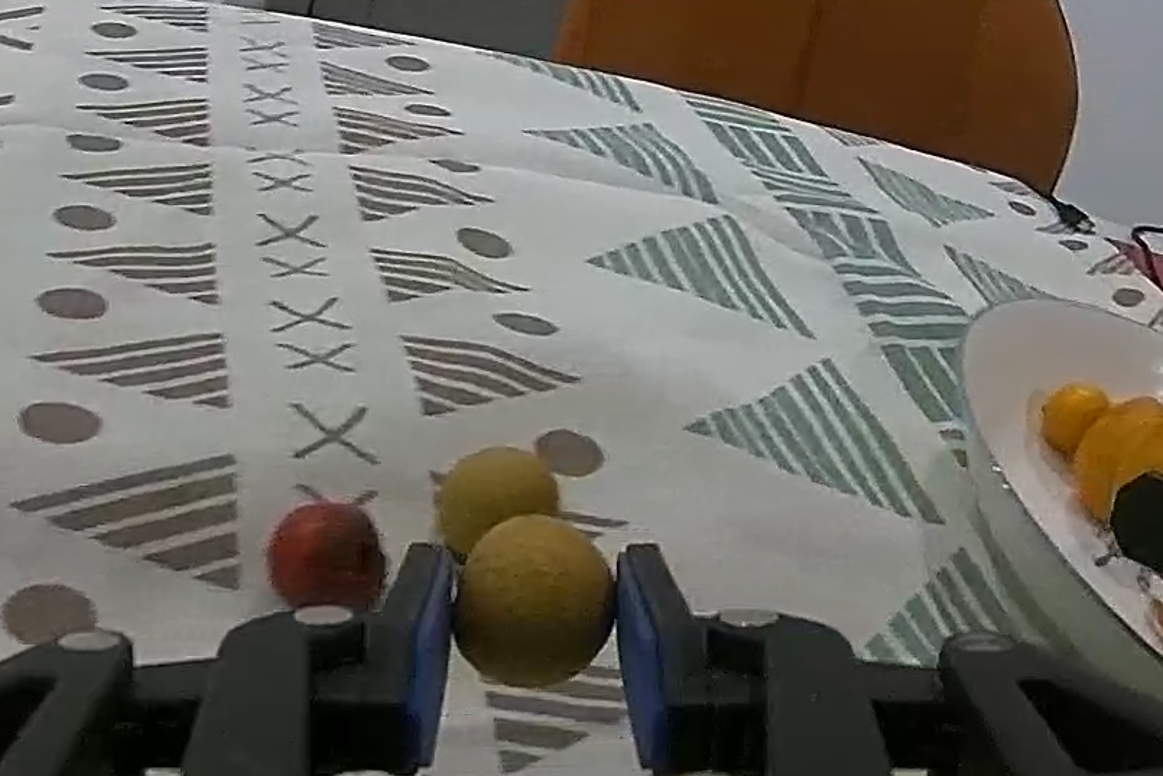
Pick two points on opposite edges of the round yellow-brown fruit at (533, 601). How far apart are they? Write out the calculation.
Real size ≈ 2.3 cm
Edge pixels: (533, 516), (533, 687)
Apparent size = 687 − 516 = 171 px
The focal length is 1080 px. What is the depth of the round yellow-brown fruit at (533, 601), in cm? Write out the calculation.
Depth = focal length × real size ÷ apparent size = 1080 × 2.3 ÷ 171 = 14.5 cm
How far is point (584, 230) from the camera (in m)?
0.371
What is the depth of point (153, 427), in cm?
23.1
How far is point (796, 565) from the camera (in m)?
0.264
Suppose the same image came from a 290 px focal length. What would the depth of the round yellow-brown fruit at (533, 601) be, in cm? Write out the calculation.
Depth = focal length × real size ÷ apparent size = 290 × 2.3 ÷ 171 = 3.9 cm
